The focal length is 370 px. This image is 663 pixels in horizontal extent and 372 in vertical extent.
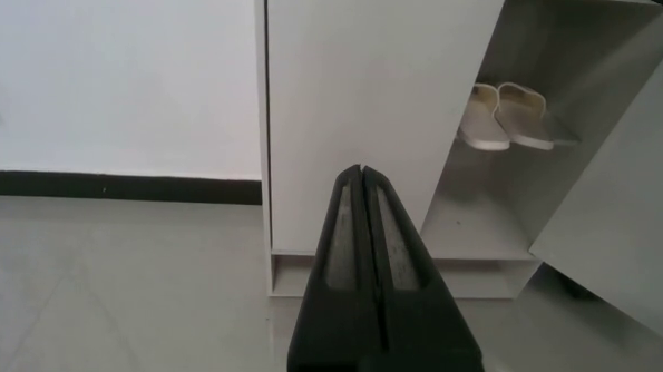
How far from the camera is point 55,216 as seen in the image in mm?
840

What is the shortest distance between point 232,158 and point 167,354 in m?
0.422

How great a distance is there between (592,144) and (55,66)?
3.181 ft

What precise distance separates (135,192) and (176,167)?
5.02 inches

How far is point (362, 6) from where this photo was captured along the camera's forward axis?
38.5 cm

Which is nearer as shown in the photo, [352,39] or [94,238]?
[352,39]

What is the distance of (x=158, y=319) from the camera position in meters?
0.687

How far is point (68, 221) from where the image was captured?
833 millimetres

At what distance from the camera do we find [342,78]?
43.4cm

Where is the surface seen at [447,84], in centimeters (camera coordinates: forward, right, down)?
(45.4, 14.4, -12.6)

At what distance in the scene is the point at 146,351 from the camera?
0.641 metres

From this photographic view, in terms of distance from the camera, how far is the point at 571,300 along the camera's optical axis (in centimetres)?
82.6

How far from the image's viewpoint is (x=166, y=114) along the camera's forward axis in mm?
769

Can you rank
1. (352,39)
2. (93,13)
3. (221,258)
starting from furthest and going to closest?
(221,258)
(93,13)
(352,39)

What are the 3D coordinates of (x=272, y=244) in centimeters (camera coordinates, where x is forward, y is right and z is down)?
(60.8, -9.9, 9.8)

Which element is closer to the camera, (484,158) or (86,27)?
(86,27)

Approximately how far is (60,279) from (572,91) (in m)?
1.041

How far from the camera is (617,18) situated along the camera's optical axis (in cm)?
55.4

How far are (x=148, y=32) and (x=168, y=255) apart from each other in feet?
1.473

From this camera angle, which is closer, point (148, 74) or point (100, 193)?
point (148, 74)

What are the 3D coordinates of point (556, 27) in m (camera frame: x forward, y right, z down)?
(0.695, 0.428, -0.302)

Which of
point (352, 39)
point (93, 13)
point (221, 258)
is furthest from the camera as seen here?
point (221, 258)

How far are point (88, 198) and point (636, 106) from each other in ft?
3.584
